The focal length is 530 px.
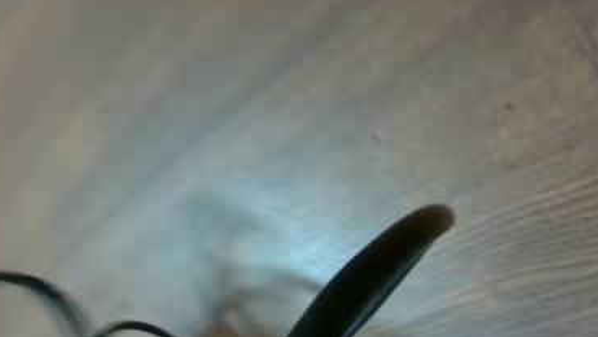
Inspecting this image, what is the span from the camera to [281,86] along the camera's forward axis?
29.3cm

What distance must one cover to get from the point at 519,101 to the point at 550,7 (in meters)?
0.037

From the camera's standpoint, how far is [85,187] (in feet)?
1.343

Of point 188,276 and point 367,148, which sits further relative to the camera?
point 188,276

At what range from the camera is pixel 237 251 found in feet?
1.038

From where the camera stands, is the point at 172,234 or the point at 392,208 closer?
the point at 392,208

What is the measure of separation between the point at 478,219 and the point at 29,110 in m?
0.395

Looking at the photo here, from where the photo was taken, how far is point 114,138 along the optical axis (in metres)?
0.383

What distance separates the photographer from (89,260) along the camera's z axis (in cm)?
41.0

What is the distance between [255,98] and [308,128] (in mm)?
41

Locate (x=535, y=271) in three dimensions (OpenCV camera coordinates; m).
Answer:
(0.097, 0.042, 0.221)

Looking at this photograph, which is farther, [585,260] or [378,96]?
[378,96]

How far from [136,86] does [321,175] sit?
16.4cm

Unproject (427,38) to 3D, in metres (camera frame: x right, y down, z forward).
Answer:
(0.057, -0.058, 0.244)

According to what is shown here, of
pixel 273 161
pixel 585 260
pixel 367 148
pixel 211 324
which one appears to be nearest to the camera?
pixel 585 260

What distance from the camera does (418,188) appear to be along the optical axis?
0.815ft

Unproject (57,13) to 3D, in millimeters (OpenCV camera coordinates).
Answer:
(-197, -126, 420)

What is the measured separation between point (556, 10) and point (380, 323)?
6.23 inches

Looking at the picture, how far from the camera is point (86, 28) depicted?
1.302 feet

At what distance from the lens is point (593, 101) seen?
0.681 feet

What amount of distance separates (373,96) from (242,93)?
8.5cm

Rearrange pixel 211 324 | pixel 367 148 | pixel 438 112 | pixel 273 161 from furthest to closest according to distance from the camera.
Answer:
pixel 211 324
pixel 273 161
pixel 367 148
pixel 438 112

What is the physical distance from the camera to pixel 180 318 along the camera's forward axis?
34.9 cm
